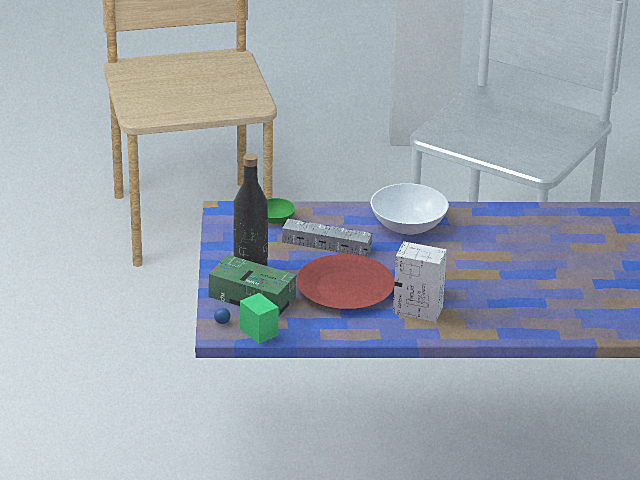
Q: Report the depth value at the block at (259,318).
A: 12.5 ft.
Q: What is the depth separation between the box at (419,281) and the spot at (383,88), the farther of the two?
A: 7.4 ft.
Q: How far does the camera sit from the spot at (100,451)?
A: 14.7 ft.
